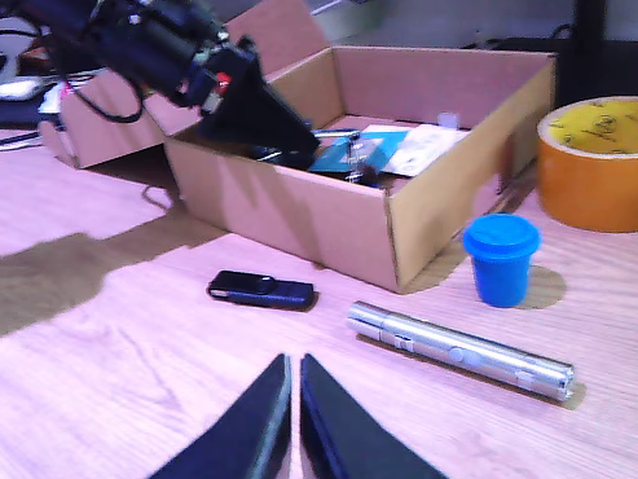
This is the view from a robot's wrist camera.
[request] I'm about to grab the silver flashlight @ column 461, row 348. How wide is it? Report lengths in centimetres. Tell me briefly.
[reply] Best guess: 1.8 centimetres.
[request] Which of the tan tape roll @ column 612, row 162 and the silver flashlight @ column 461, row 348 is at the front, depth-wise? Tell me briefly.
[reply] the silver flashlight
[request] The blue cup @ column 501, row 259 — how wide is it in reality? Report lengths in centimetres. Tell me briefly.
[reply] Best guess: 3.2 centimetres.
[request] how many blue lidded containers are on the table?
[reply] just one
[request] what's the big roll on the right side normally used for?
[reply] sealing or sticking things
[request] Guess how far the blue cup @ column 501, row 259 is from the lens. Report lengths in centimetres. Tell me briefly.
[reply] I'd estimate 29.4 centimetres.
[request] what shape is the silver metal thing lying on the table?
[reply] it's a long, thin cylinder.
